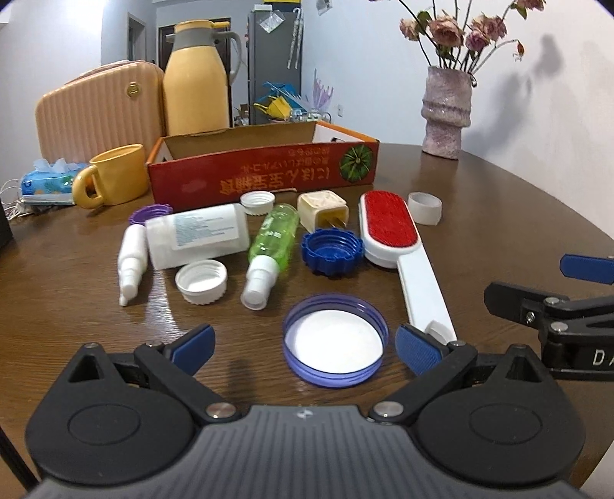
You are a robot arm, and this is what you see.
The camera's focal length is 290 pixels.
- Determine whether the surface at x=94, y=131 is positioned at a distance of less than 90 cm from the camera.
a: No b: Yes
- b
- Now determine: the surface at x=81, y=205 or the surface at x=443, y=281, which is farther from the camera?
a: the surface at x=81, y=205 b: the surface at x=443, y=281
- a
- In this image, is the surface at x=187, y=170 over 10 cm away from the camera?
a: No b: Yes
- b
- Is the surface at x=404, y=149 in excess of 39 cm from the lens?
a: Yes b: No
- a
